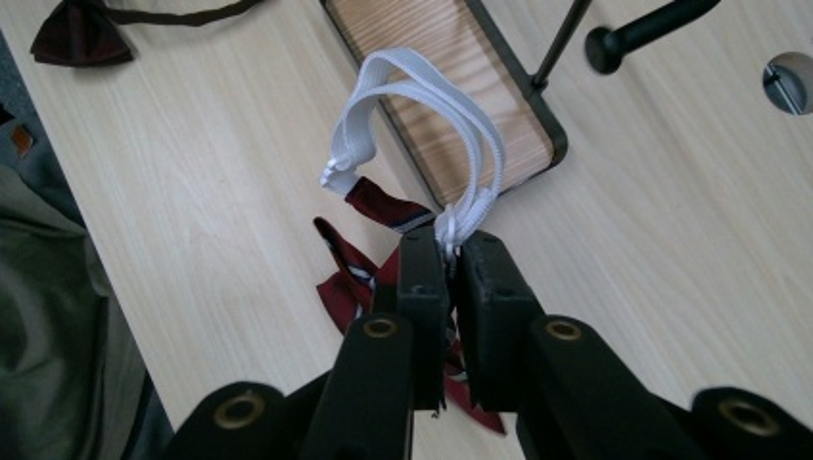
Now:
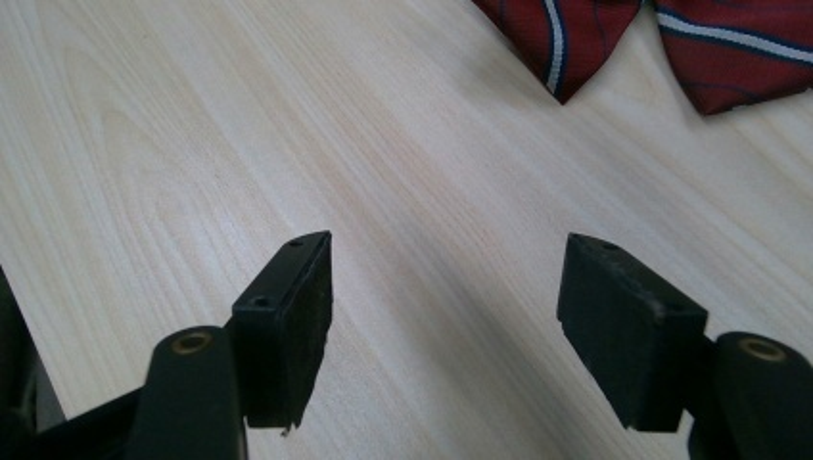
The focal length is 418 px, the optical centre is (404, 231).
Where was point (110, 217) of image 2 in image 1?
[192, 295]
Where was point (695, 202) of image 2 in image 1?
hidden
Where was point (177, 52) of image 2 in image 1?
[241, 198]
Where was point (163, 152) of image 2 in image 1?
[228, 262]
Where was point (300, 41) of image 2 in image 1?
[317, 211]
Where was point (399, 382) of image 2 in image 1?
hidden
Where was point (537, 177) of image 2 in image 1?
hidden
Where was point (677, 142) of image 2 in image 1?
hidden
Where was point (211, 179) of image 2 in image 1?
[256, 285]
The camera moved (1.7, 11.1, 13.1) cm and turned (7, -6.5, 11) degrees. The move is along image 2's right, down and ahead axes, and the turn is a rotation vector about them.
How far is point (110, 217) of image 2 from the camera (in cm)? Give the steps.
Same point in image 1: (192, 295)
Lens distortion: small
With the camera's turn undone = (192, 295) rotated by (-7, 6.5, -11) degrees = (263, 379)
Shift in y = 379 - 217 = 162 px
Pixels from centre = 379 - 231 = 148 px
Depth = (focal length × move down - pixels from centre × move ahead) / shift = (418 × 11.1 - 148 × 13.1) / 162 = (4639.8 - 1938.8) / 162 = 2701 / 162 = 16.7 cm
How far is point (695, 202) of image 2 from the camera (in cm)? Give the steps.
Same point in image 1: hidden, so can't triangulate
Depth ≈ 13.8 cm
